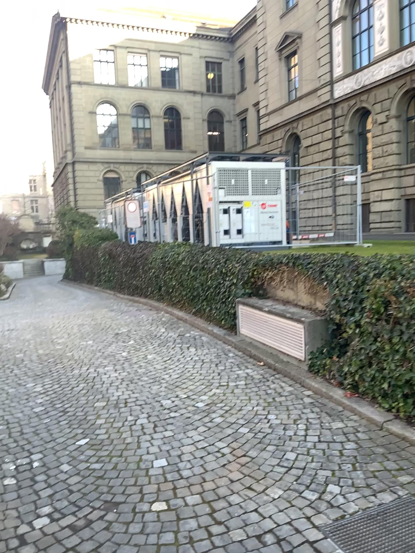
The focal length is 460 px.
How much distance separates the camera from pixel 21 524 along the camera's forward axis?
8.70ft

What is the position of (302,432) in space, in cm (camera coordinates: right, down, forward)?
(75, 125, 358)

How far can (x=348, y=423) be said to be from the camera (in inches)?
144

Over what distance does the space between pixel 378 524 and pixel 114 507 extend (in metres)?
1.51

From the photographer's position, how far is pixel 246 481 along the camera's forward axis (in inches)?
116

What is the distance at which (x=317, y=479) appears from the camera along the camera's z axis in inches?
115

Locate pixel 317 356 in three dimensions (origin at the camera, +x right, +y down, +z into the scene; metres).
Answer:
(1.14, 0.89, 4.74)

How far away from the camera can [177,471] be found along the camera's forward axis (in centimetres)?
314

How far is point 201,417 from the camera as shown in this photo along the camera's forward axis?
400 cm

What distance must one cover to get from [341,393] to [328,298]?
103 cm

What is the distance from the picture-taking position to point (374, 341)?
3.96m

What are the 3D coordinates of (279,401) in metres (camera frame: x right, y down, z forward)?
(0.66, 1.20, 4.22)

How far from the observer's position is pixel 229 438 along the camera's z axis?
3.57 metres

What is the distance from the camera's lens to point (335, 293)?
469cm
